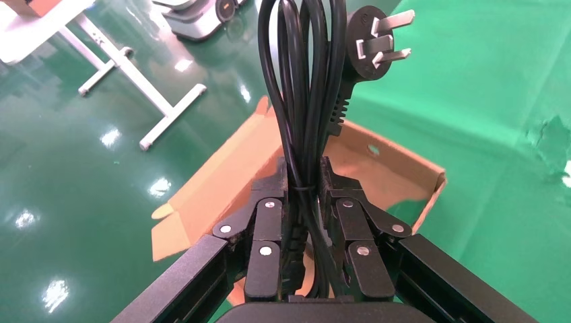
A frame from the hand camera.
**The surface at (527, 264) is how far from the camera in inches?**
Close to 11.1 in.

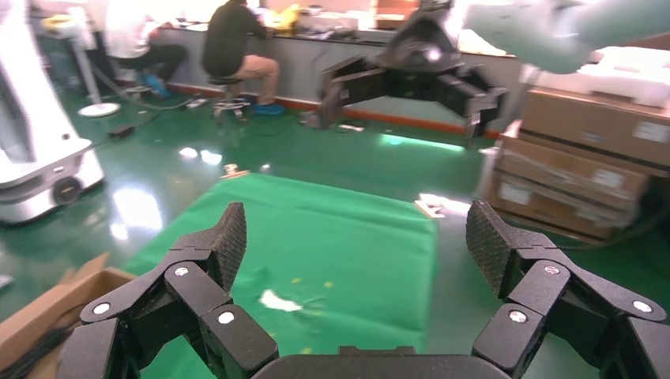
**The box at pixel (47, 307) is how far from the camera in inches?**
Close to 20.3 in.

